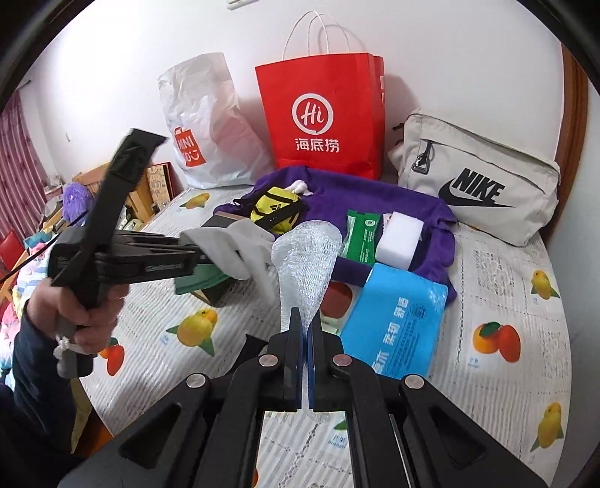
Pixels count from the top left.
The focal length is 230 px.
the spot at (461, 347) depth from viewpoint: 8 in
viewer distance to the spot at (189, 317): 11 in
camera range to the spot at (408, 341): 7 in
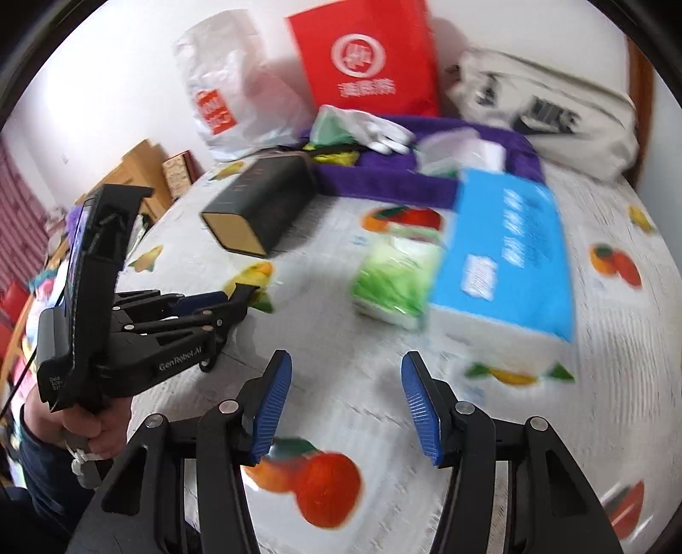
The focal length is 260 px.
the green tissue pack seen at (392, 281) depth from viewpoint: 7 in
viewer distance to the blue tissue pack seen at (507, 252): 5 in
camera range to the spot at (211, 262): 11 in
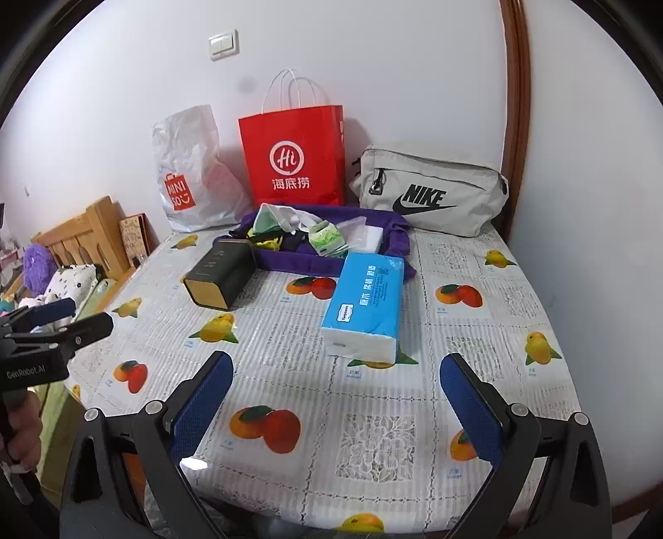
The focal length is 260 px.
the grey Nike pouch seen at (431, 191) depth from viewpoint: 20 in
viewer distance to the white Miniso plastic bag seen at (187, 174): 19 in
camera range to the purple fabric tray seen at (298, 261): 17 in
